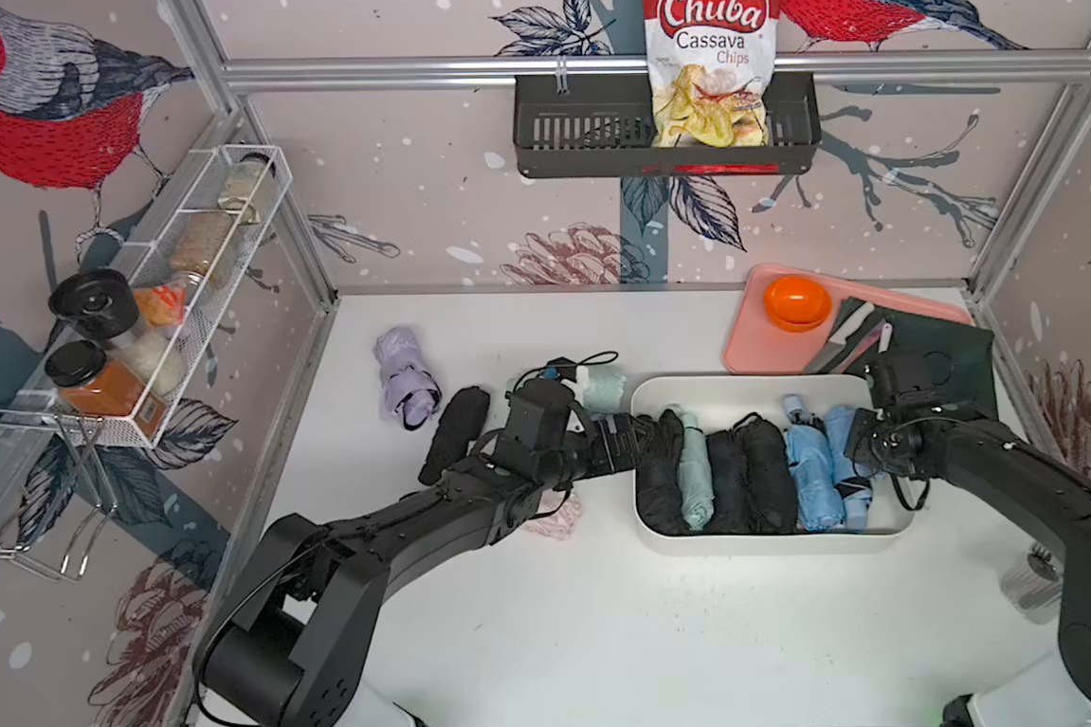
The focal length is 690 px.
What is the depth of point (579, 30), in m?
0.95
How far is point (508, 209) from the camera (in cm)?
117.9
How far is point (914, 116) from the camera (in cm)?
105.4
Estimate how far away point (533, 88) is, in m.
0.94
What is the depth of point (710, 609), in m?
0.87
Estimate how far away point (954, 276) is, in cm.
126.6
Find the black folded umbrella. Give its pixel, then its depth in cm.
(736, 486), 92.4 cm
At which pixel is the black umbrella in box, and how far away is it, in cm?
(657, 474), 92.6 cm
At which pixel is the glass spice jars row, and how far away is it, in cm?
(201, 247), 77.9 cm
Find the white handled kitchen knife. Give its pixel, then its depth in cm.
(826, 358), 111.6 cm
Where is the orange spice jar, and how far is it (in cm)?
(89, 383), 60.4 cm
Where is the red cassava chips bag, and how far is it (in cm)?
(713, 18), 82.7 cm
